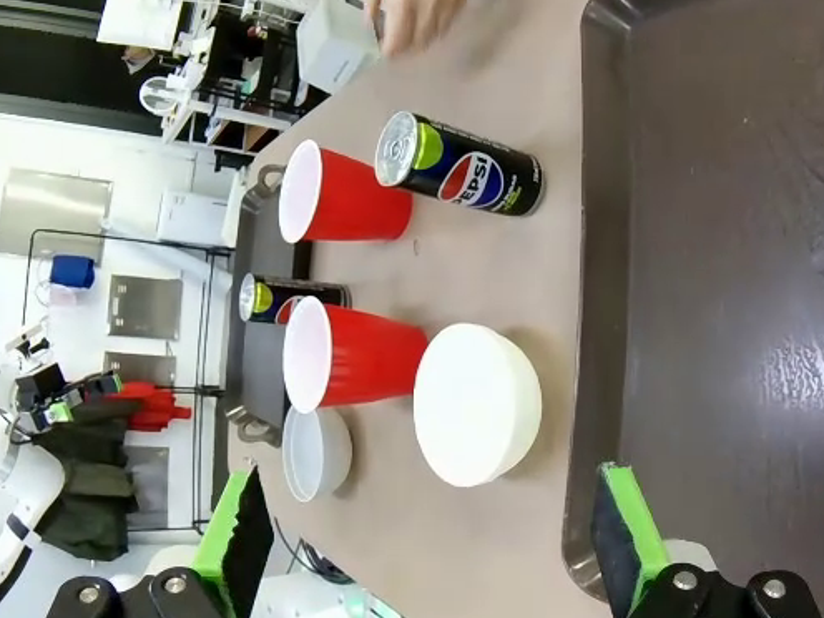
Does the can at x=431, y=158 fit in 2 centimeters of space side to side? Yes or no?

no

Of the red cup at x=334, y=200 and the can at x=431, y=158, which has the smaller depth?

can

What's nearer the camera in this picture, the tray at x=763, y=321 or the bowl at x=319, y=437?

tray

I'd like the real length of the can at x=431, y=158, please. Give it in cm. Just the number.

11.9

